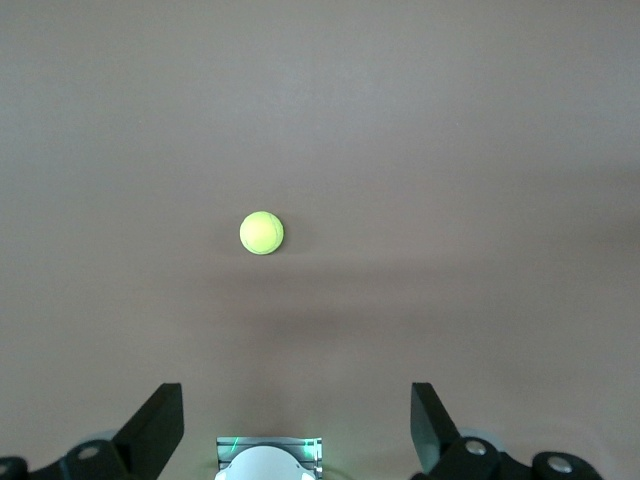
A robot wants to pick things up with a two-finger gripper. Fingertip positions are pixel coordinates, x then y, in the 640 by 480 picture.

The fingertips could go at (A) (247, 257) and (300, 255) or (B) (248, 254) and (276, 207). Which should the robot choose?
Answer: B

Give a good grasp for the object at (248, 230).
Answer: [[243, 212], [283, 250]]

